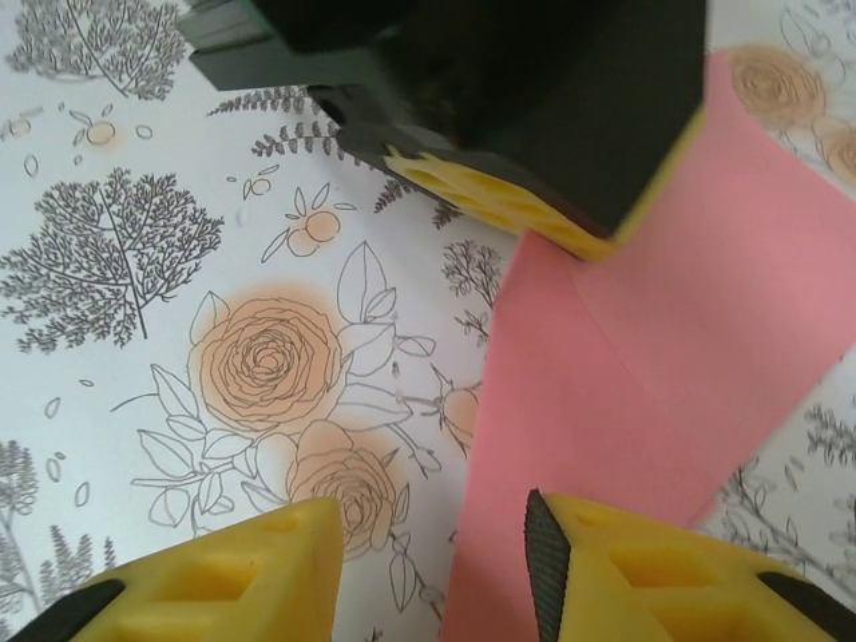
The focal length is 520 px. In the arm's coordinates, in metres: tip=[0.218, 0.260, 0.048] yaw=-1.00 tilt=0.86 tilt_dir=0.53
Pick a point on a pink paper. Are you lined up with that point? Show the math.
Pink paper: pixel (646, 367)
Spot straight below the gripper: (431, 528)
Error right in the image ~ 0.061 m
Error up in the image ~ 0.041 m
Image right, in the arm's axes = (cos(yaw), sin(yaw)) = (cos(-1.00), sin(-1.00)) = (0.540, -0.841)
Image up, in the arm's axes = (-sin(yaw), cos(yaw)) = (0.841, 0.540)
Move = error right * image right + error up * image up = 0.061 * (0.540, -0.841) + 0.041 * (0.841, 0.540) = (0.067, -0.029) m
Goal = tip + move = (0.218, 0.260) + (0.067, -0.029) = (0.285, 0.231) m
Distance to move = sqrt(0.067**2 + (-0.029)**2) = 0.073 m
Lined up (within 0.02 m)? 0.073 >= 0.02, so no
